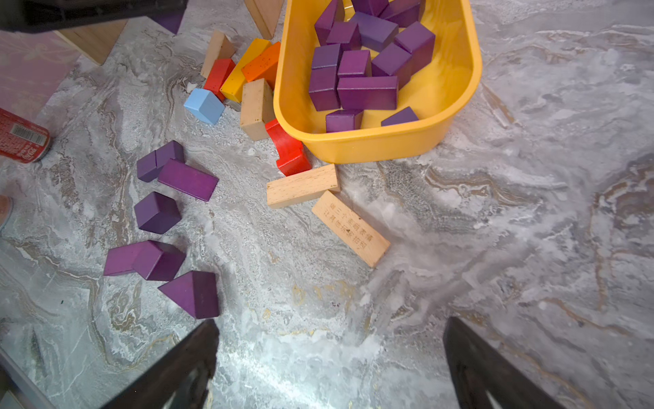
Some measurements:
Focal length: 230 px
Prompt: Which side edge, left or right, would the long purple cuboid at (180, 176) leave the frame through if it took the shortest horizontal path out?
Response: Left

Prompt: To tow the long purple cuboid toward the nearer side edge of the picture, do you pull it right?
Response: No

